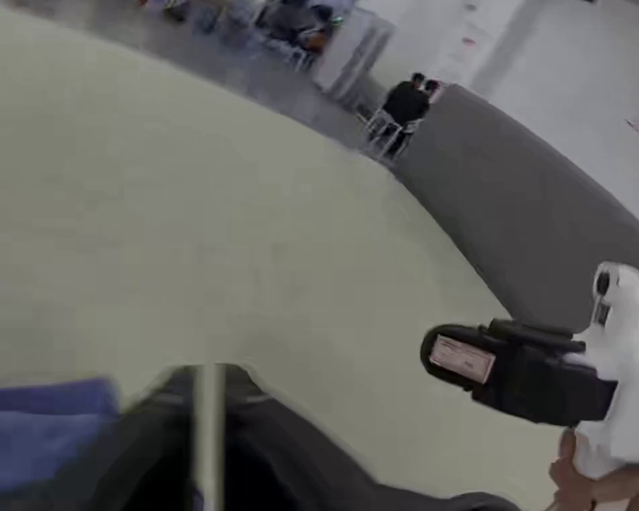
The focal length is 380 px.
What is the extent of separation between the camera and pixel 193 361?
383 millimetres

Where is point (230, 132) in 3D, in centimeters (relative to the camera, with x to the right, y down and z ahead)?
(-22.8, -32.5, 95.4)

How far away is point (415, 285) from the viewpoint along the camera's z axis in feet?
2.985

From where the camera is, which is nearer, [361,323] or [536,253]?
[361,323]

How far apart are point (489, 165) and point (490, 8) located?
7991 millimetres

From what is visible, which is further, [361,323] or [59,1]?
[59,1]

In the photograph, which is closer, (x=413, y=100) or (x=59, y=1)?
(x=59, y=1)

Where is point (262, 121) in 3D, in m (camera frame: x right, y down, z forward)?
(-0.176, -0.443, 1.201)

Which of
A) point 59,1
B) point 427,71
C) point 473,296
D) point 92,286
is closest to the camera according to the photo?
point 92,286

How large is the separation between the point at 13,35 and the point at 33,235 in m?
0.760

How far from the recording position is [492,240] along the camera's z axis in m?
1.311

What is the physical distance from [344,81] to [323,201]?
634.1 centimetres

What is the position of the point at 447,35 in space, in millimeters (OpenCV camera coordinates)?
(3213, -4725, 7578)

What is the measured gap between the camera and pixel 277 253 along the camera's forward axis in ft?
2.111

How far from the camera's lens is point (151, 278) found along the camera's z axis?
0.424 meters

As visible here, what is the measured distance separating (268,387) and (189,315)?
124 millimetres

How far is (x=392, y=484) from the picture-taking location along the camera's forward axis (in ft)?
1.391

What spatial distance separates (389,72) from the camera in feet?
25.156

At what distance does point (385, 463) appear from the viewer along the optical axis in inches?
17.48

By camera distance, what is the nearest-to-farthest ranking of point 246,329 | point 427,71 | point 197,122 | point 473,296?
point 246,329
point 197,122
point 473,296
point 427,71

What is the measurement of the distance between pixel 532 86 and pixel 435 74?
7.370 ft

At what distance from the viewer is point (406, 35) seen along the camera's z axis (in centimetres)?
723.3

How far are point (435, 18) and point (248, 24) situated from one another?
14.257 feet
